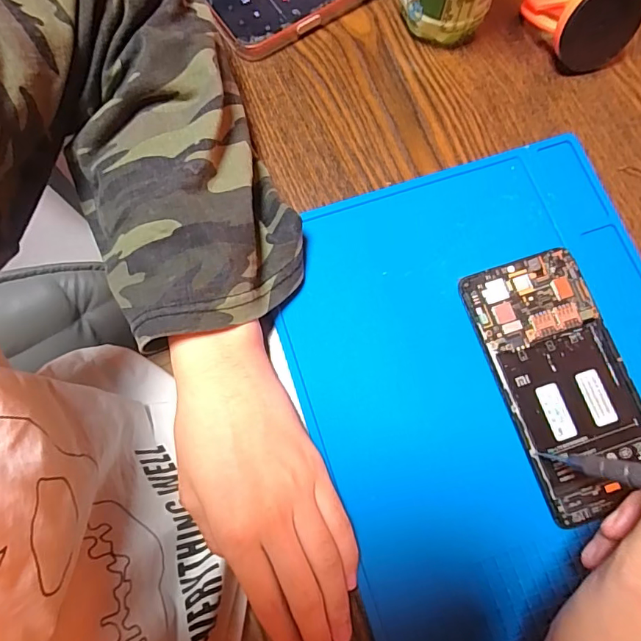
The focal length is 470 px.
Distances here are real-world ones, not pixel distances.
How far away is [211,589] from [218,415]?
0.803ft

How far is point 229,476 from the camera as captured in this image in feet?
0.740

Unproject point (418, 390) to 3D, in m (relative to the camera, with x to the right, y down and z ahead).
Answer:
(0.058, 0.041, 0.275)

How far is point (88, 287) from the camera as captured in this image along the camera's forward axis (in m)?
0.517

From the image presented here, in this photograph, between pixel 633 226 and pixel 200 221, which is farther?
pixel 633 226

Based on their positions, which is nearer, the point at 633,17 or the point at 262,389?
the point at 262,389

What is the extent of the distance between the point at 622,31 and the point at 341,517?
0.355 metres

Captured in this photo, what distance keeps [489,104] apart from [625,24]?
0.315 ft

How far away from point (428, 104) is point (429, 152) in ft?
0.124

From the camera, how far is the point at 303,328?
284 millimetres

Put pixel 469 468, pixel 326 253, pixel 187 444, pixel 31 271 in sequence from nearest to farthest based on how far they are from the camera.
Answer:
pixel 187 444 < pixel 469 468 < pixel 326 253 < pixel 31 271

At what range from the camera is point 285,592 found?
22.3 cm

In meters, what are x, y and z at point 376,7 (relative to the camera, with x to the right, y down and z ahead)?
(0.042, -0.233, 0.344)

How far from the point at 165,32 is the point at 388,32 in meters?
0.168

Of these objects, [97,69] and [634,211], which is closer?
[97,69]

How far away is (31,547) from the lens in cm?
25.4

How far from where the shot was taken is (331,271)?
291mm

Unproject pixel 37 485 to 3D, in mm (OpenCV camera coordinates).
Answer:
(-160, 93, 266)

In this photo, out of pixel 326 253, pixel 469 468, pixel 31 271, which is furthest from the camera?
pixel 31 271

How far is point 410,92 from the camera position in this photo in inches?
12.77

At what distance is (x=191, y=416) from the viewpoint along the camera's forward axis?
0.236 meters

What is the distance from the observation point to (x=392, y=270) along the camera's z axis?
290 mm

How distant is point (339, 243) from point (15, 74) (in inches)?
7.37
